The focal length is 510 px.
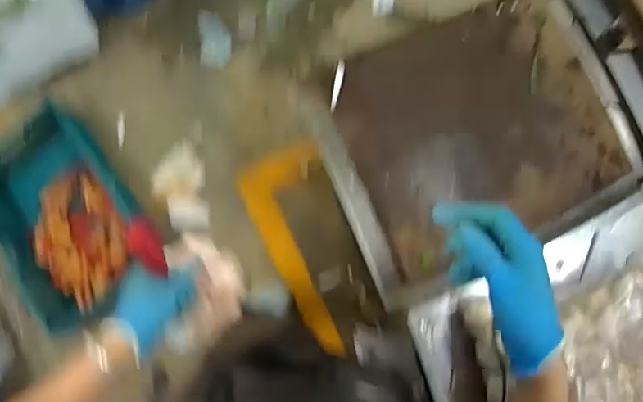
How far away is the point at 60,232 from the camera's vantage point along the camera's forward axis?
4.634ft

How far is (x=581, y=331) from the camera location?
576 mm

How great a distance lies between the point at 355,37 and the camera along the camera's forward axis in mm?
1605

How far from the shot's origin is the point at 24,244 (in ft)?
4.53

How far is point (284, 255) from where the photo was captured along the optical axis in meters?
1.47

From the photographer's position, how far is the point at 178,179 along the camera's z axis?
58.87 inches

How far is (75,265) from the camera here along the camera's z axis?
1389 millimetres

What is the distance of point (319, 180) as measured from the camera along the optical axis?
5.019 feet

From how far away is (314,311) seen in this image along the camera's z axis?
1.43m
